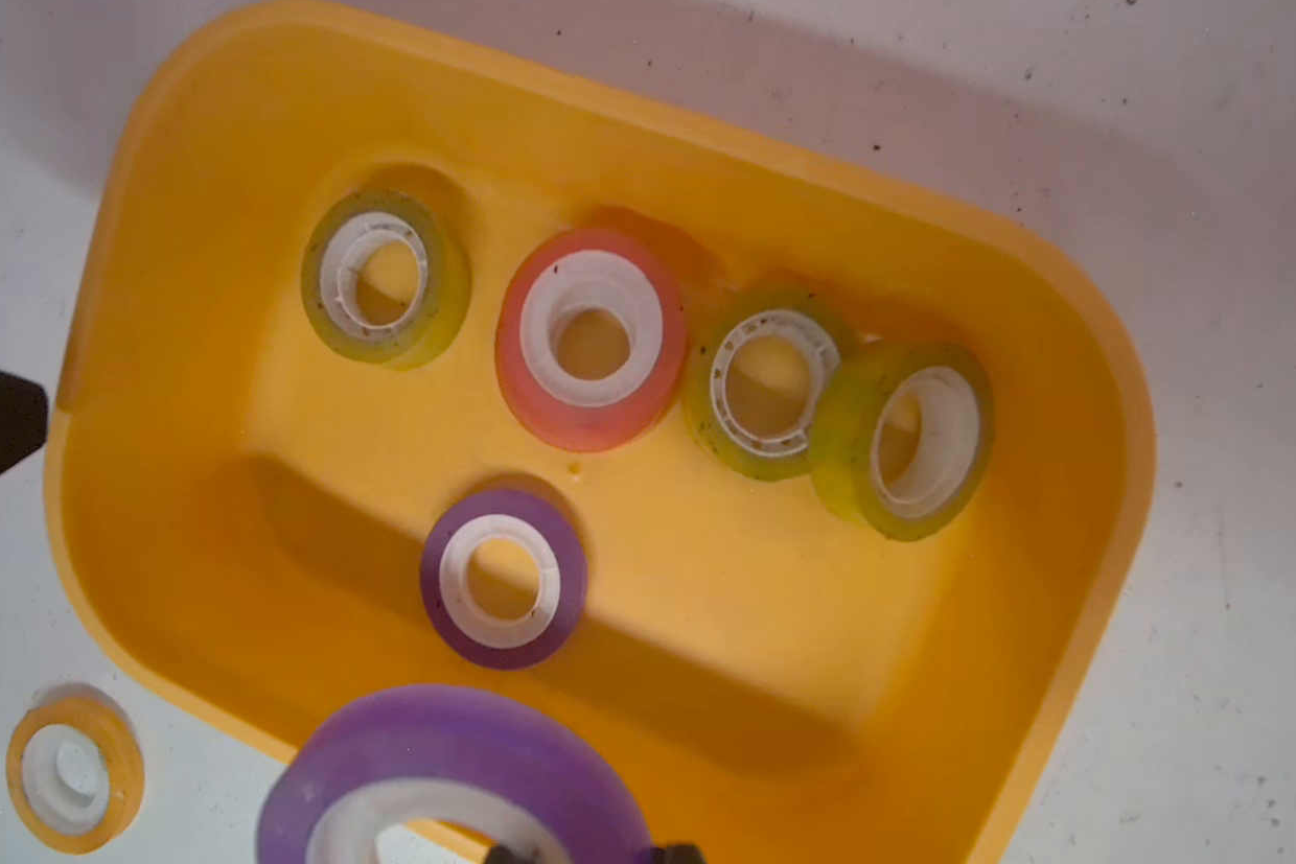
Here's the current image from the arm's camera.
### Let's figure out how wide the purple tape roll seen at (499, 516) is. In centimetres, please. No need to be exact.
5 cm

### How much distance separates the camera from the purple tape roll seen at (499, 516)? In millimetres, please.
219 mm

